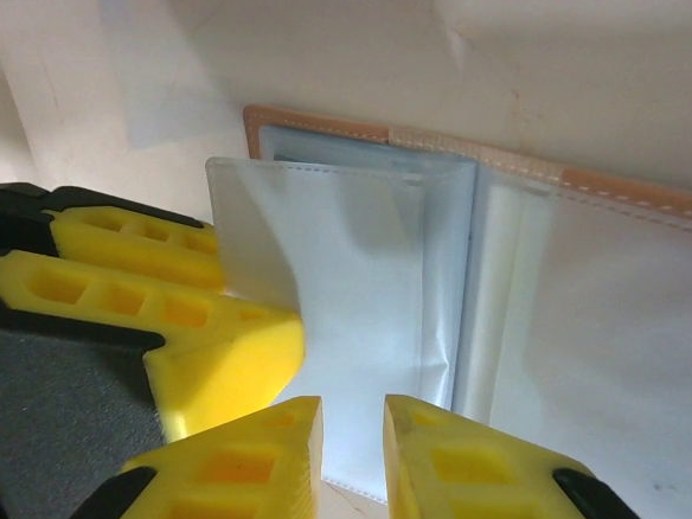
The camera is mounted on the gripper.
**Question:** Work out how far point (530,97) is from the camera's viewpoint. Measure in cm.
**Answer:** Approximately 8.2 cm

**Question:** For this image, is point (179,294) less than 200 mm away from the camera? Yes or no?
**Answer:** Yes

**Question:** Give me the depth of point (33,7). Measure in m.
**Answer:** Approximately 0.320 m

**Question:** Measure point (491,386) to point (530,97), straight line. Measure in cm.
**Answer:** Approximately 6.5 cm

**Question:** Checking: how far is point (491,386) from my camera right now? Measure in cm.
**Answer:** Approximately 10.9 cm

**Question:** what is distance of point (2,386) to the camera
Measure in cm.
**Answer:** Approximately 7.5 cm

